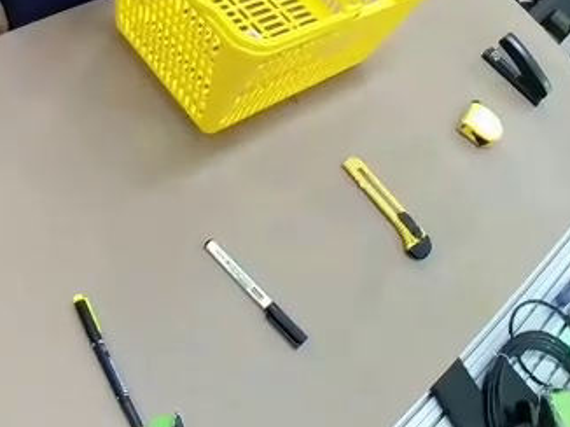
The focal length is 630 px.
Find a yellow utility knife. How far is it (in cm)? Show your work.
Location: (417, 242)
Opposite edges: (347, 160), (427, 256)
Size in pixels = sqrt((427 - 347)**2 + (256 - 160)**2) = 125 px
True size ~ 14.6 cm
Depth = focal length * true size / size in pixels = 630 * 14.6 / 125 = 73.6 cm
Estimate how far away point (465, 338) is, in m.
0.691
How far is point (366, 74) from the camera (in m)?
0.833
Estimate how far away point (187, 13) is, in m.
0.552
